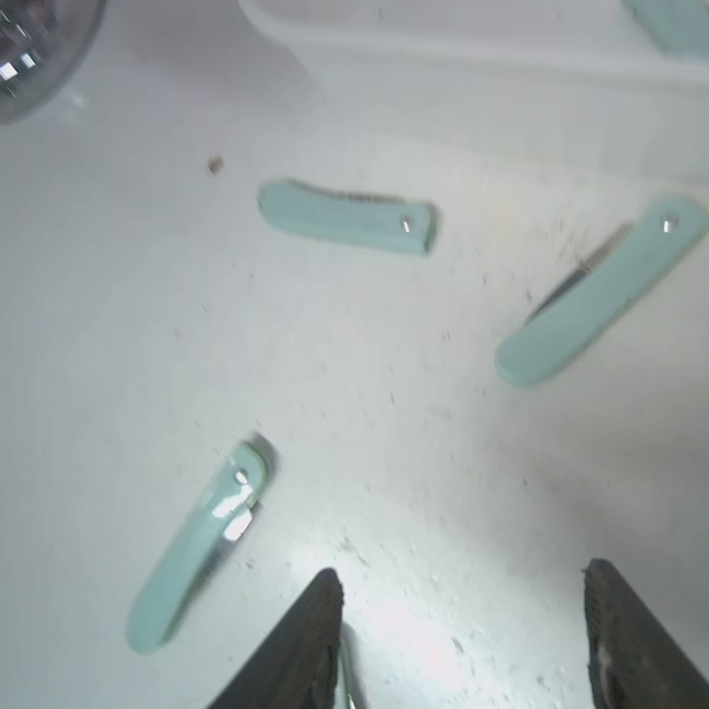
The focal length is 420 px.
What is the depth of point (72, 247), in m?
0.26
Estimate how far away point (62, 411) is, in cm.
23.3
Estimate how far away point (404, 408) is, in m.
0.18
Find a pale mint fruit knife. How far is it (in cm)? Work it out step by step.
Pixel: (618, 271)
Endpoints: (503, 379), (694, 203)
Span in the image = √((694 − 503)² + (379 − 203)²) = 260 px
Actual span ≈ 10.2 cm
Depth = focal length × actual span / span in the image = 420 × 10.2 / 260 = 16.5 cm
